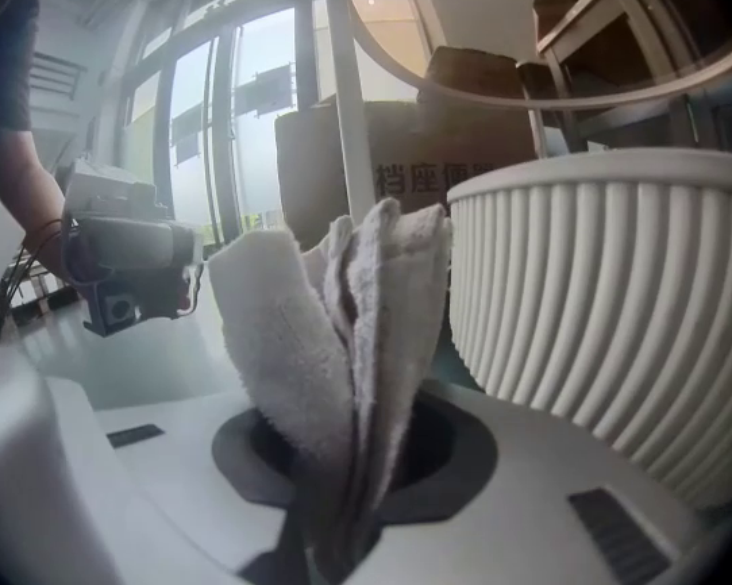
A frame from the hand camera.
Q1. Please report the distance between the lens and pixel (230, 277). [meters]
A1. 0.063

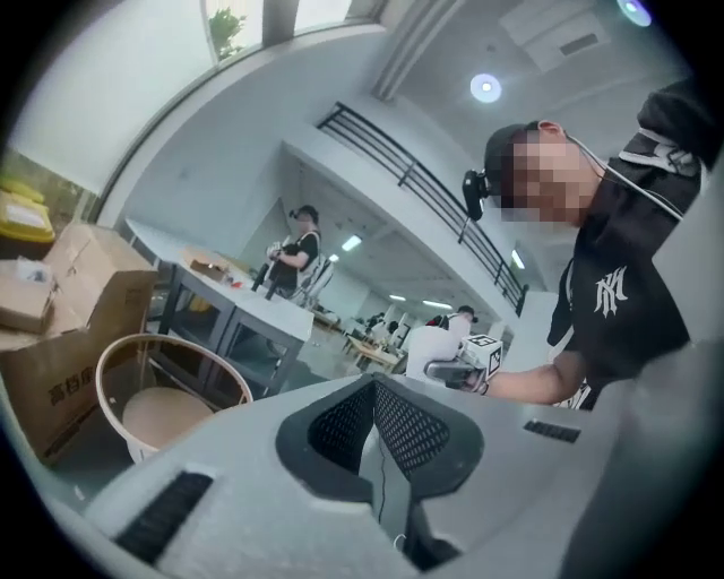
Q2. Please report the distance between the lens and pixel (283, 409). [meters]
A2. 0.068

